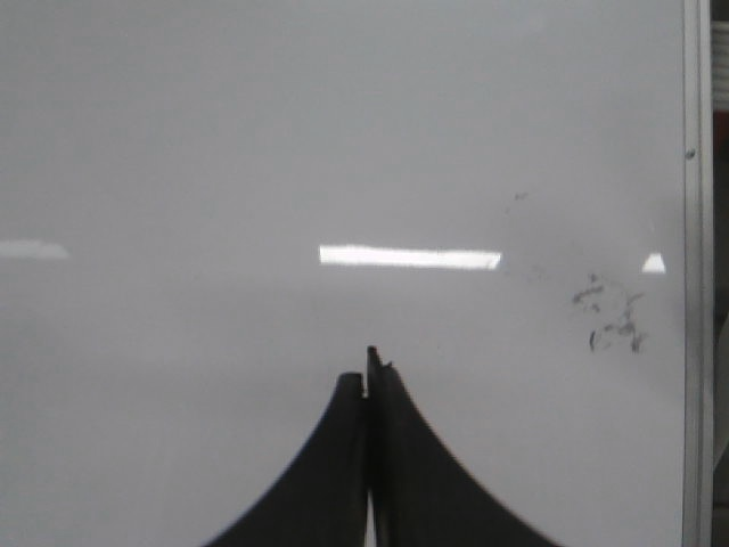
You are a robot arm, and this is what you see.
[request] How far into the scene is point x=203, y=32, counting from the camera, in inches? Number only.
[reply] 16.7
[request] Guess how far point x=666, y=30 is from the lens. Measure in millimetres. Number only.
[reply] 422
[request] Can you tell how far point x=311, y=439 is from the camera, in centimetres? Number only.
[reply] 8.7
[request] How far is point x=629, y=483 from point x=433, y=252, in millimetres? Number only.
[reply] 216
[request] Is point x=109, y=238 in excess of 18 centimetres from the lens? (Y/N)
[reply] Y
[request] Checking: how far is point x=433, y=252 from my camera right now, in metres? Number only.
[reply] 0.412
